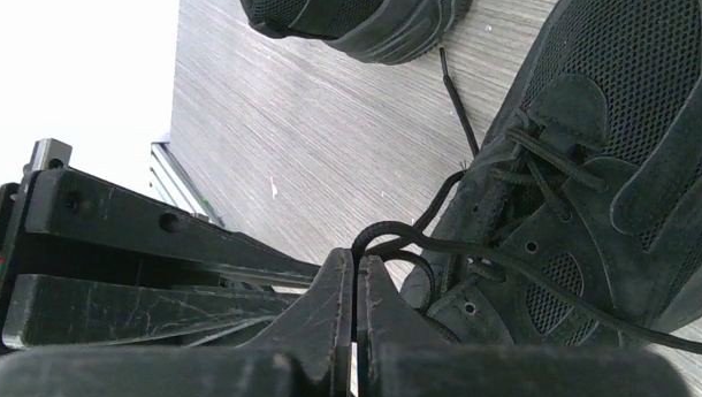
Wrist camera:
Query: Can you tell how far the surface at [521, 287] is from the camera? In meters, please.
Result: 0.171
Query: Which of the surface at [90, 14] or the surface at [47, 227] is the shorter distance from the camera?
Result: surface at [47, 227]
Query: Could you figure out which of the surface at [464, 99] and the surface at [632, 165] is farther away?
Result: surface at [464, 99]
Query: I'd like the distance from the camera to the surface at [378, 9]. In meters, please.
Result: 0.263
Query: Can you estimate how far the surface at [90, 14] is from the surface at [521, 287]? In meters, please.
Result: 0.698
Query: The surface at [223, 307] is how far from the camera? In meters, please.
Result: 0.184
Query: If I drew a straight line from the surface at [464, 99] to the surface at [223, 307], how long would it be? In meters, please.
Result: 0.185
